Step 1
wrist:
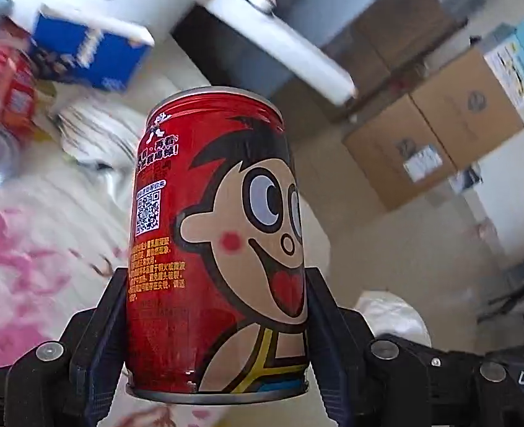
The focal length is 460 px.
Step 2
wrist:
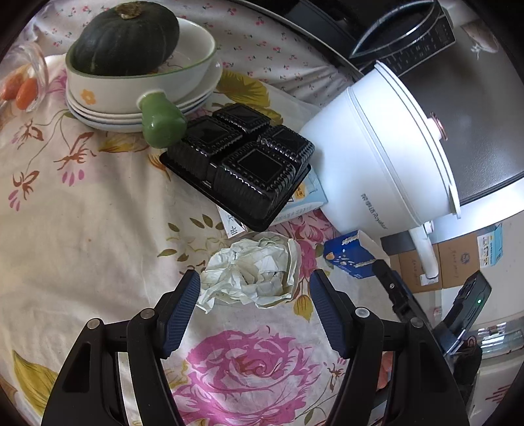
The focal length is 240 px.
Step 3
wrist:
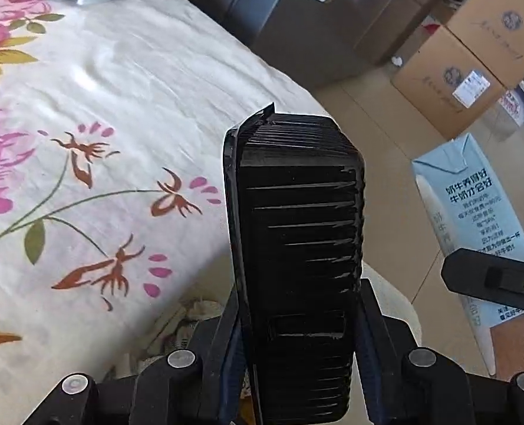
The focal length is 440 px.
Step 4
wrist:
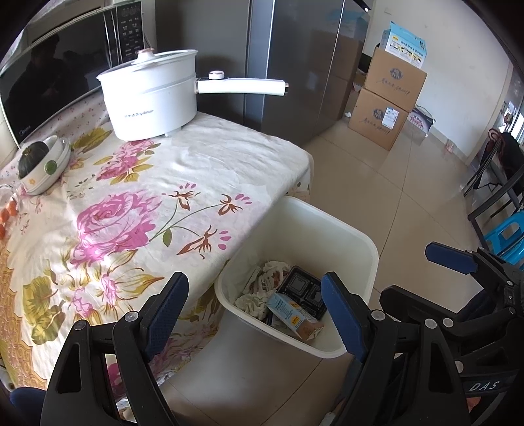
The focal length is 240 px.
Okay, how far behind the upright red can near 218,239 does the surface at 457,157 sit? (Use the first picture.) 1.376 m.
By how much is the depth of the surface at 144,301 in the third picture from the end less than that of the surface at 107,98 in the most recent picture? 0.152 m.
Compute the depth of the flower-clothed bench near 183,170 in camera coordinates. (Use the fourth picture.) 0.339 m.
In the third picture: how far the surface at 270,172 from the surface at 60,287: 0.159 m.
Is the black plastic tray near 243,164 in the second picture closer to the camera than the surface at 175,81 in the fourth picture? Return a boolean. True
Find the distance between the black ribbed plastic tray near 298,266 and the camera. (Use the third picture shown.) 0.087 m.
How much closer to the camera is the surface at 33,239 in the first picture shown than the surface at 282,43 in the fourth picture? 0.191 m.
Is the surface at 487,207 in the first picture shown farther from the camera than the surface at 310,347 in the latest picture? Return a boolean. True
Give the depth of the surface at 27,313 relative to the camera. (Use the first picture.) 0.197 m.
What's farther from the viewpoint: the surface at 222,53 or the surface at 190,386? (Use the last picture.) The surface at 222,53.
